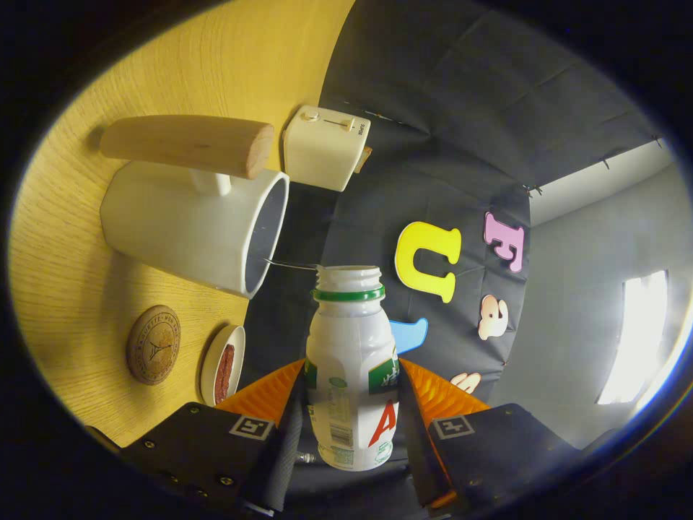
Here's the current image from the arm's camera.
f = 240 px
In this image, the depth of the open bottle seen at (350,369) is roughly 10.1cm.
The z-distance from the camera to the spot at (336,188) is 51.8cm.
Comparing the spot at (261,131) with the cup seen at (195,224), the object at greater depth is the cup seen at (195,224).
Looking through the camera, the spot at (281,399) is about 9.0cm away.
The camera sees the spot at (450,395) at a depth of 8.7cm.
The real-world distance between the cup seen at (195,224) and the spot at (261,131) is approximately 4.8cm.
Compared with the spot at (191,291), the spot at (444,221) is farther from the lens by 59.7cm.
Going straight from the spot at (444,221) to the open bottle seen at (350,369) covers 81.5cm.
